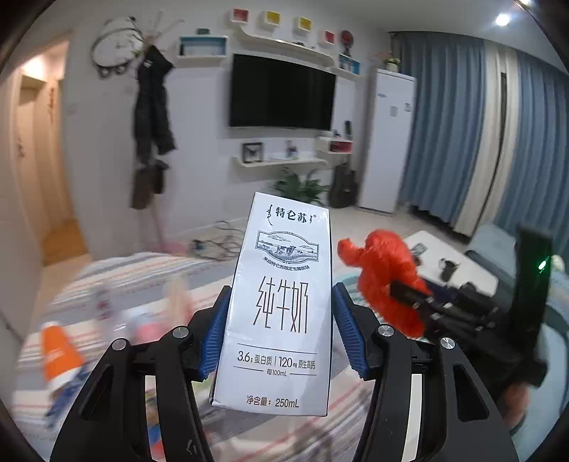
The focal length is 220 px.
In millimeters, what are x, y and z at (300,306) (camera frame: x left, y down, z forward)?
(-9, 38, 113)

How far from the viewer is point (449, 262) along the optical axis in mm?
871

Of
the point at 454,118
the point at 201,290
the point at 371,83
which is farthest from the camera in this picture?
the point at 371,83

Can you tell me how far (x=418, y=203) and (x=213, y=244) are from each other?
245.0 centimetres

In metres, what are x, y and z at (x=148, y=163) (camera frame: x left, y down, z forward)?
(0.843, -0.449, 1.121)

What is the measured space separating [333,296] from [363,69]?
2.878 metres

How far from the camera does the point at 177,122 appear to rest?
1.335 meters

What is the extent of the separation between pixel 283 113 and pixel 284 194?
2.417 feet

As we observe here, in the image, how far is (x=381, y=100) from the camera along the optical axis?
189.9 centimetres

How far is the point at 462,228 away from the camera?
1.948 m

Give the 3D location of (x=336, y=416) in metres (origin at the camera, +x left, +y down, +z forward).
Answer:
(-0.064, 0.220, 0.192)

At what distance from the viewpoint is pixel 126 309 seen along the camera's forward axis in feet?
0.940

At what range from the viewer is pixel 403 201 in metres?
2.586

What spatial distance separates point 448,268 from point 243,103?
177.0 cm

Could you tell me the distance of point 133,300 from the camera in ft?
1.006

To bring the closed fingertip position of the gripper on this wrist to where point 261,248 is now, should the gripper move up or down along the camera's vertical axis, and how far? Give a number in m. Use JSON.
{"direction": "up", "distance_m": 0.027}

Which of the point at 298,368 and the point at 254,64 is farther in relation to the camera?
the point at 254,64

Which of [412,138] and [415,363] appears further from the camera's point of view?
[412,138]

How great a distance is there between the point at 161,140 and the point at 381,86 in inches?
87.89

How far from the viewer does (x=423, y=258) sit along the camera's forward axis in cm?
105.2

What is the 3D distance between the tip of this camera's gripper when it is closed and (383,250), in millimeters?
107

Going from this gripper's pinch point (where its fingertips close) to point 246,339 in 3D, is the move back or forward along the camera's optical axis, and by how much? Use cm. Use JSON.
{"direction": "back", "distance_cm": 3.4}

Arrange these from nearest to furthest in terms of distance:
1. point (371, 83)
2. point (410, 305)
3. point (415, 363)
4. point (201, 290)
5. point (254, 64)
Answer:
point (415, 363) < point (410, 305) < point (201, 290) < point (254, 64) < point (371, 83)

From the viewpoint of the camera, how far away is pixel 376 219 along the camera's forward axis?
241.6 cm

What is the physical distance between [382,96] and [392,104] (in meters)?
0.139

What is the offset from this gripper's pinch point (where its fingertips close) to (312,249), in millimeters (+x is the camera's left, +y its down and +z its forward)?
(-18, -26, 4)
